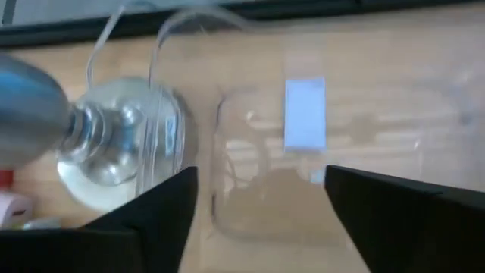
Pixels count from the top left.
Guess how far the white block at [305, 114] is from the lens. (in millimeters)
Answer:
211 mm
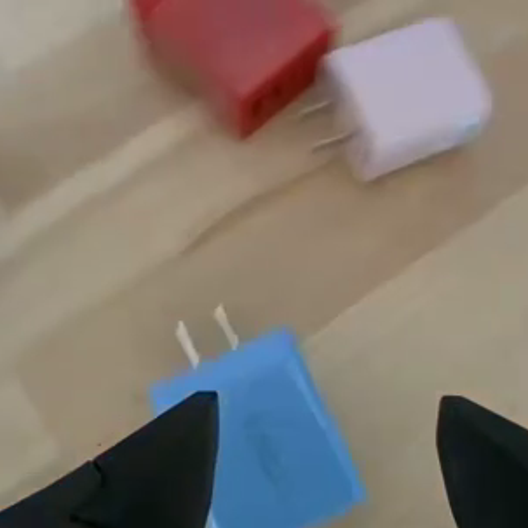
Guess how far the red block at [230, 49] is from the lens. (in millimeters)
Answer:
182 mm
